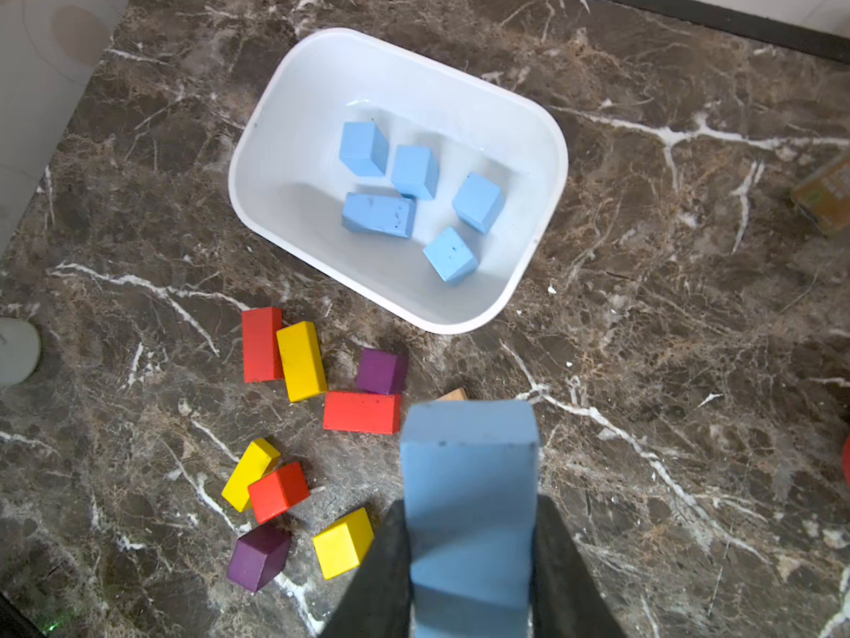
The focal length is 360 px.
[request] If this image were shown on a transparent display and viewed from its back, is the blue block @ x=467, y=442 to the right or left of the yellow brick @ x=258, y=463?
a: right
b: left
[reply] b
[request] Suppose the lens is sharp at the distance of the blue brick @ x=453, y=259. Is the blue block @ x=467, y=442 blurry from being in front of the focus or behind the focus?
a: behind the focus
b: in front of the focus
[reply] b
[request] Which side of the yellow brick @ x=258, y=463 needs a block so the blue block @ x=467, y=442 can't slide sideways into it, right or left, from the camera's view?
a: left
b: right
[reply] b
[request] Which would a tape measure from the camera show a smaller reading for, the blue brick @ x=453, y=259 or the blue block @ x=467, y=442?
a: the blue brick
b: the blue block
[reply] b
